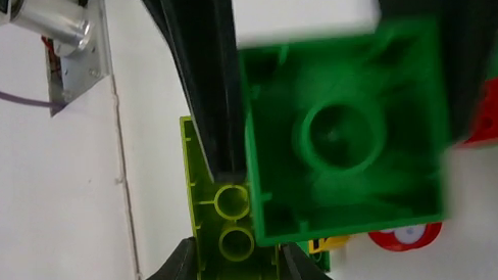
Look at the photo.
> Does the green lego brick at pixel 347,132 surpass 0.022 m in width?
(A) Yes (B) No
A
